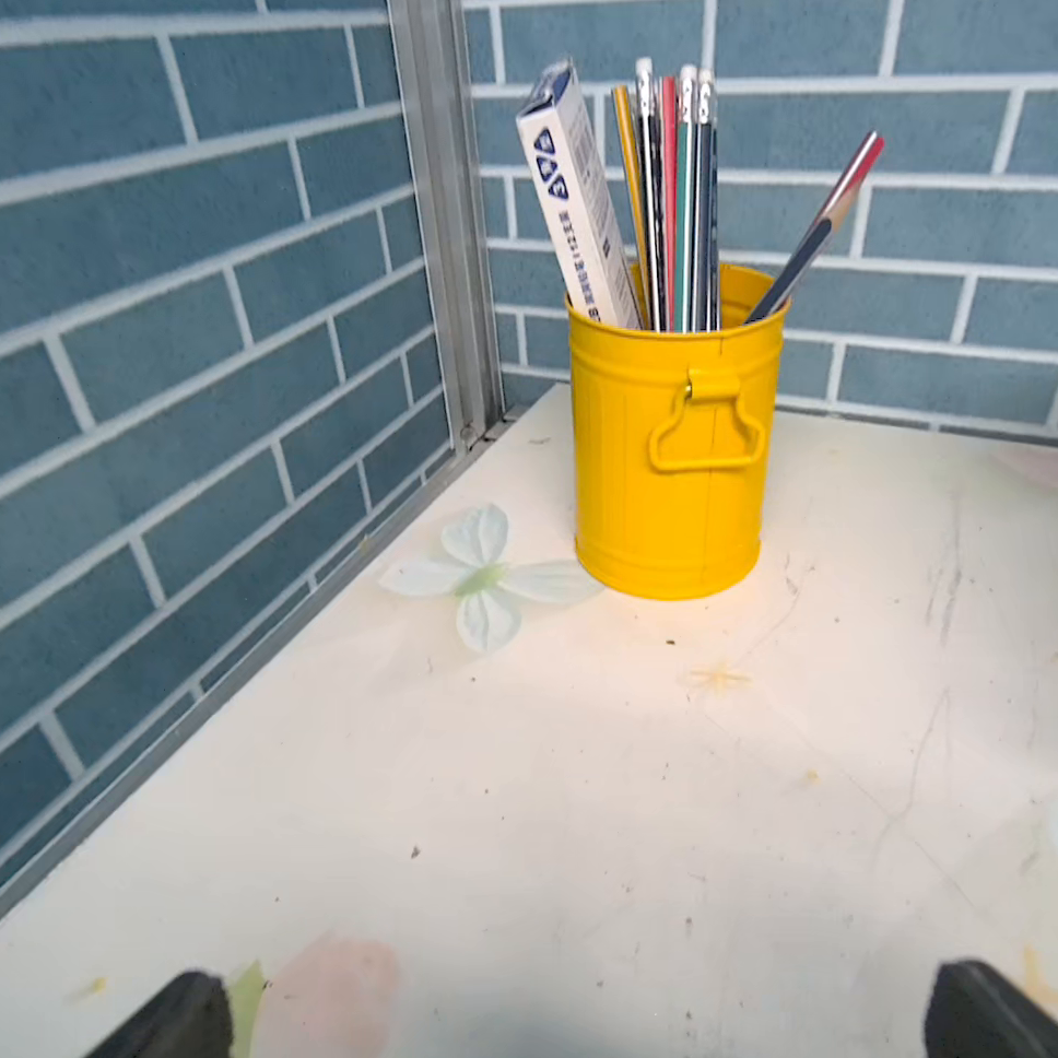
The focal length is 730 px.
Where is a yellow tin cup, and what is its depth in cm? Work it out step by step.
Pixel: (673, 397)
Endpoints: (575, 436), (770, 429)
Size in the image = √((770 - 575)² + (436 - 429)²) = 195 px
Real size ≈ 8.2 cm
Depth = focal length · real size / size in the image = 730 · 8.2 / 195 = 30.7 cm
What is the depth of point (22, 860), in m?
0.299
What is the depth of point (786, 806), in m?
0.247
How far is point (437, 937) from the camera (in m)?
0.219
